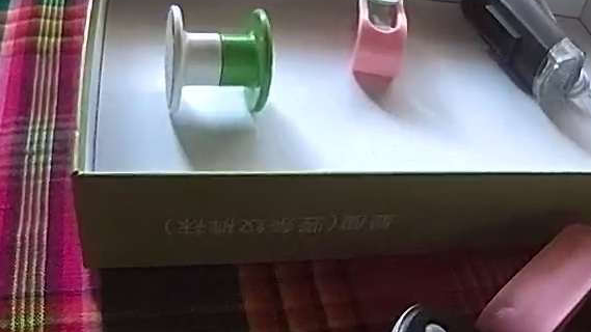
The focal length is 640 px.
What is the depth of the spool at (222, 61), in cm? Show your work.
True size ≈ 3.3 cm
Edge pixels: (165, 61), (273, 61)
Apparent size = 273 − 165 = 108 px
Depth = focal length × true size ÷ apparent size = 640 × 3.3 ÷ 108 = 19.6 cm
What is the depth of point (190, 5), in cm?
24.8
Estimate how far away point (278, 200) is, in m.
0.153
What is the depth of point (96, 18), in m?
0.195
